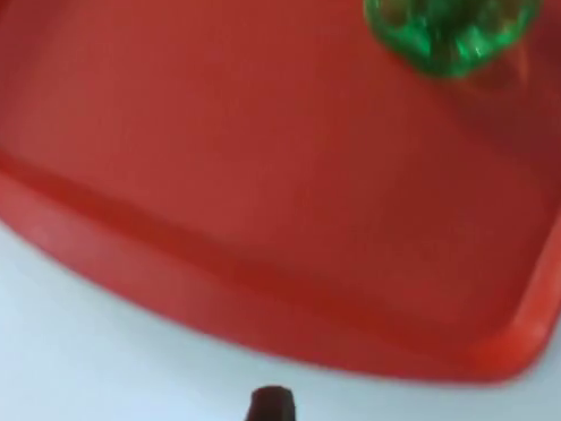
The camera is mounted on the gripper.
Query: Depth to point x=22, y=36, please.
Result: About 28.2 centimeters.
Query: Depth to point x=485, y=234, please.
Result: About 26.8 centimeters.
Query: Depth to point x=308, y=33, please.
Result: About 28.3 centimeters.
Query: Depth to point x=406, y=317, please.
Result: About 25.8 centimeters.
